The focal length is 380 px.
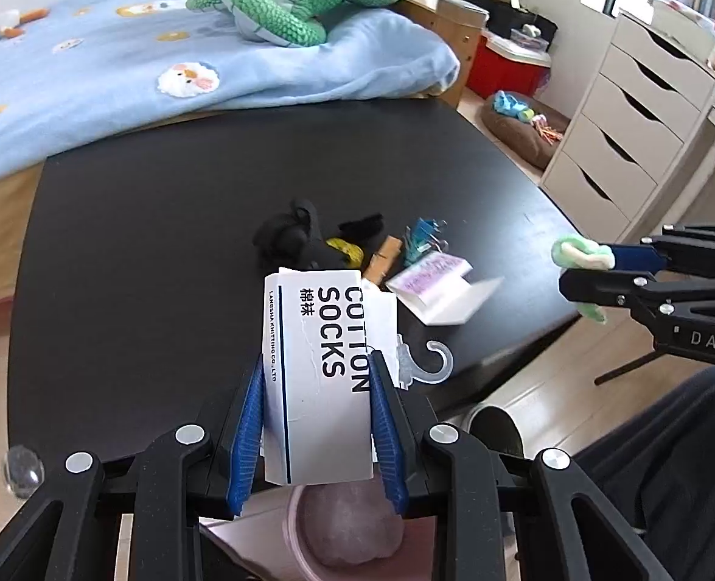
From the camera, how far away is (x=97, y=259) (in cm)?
26.3

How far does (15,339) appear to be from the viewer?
202 millimetres

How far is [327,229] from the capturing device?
1.069 ft

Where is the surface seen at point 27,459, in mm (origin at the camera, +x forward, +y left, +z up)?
(159, 217, -120)

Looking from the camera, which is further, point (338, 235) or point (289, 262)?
point (338, 235)

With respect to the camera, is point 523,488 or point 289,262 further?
point 289,262

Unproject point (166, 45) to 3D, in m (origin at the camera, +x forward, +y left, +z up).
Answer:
(0.506, 0.336, 0.445)

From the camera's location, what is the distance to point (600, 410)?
701 millimetres

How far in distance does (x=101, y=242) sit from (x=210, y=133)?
0.641ft

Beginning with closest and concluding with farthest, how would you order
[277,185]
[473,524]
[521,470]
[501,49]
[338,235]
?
[473,524] → [521,470] → [338,235] → [277,185] → [501,49]

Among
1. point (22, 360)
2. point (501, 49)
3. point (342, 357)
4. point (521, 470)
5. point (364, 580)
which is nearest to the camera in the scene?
point (521, 470)

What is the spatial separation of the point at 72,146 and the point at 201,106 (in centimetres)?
17.7

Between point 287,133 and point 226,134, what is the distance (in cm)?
7.4

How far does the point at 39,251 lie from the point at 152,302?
14.4 centimetres

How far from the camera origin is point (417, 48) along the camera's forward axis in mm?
486

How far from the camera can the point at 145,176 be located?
13.05 inches

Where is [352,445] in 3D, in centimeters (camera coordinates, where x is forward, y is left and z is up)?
(10.5, 0.1, -4.6)

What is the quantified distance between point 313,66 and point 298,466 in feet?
1.645

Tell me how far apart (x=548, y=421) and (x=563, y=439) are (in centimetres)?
5.6

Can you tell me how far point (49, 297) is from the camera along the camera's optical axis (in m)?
0.231

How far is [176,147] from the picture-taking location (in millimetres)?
366

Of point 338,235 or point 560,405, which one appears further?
point 560,405

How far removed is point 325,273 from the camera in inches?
4.63
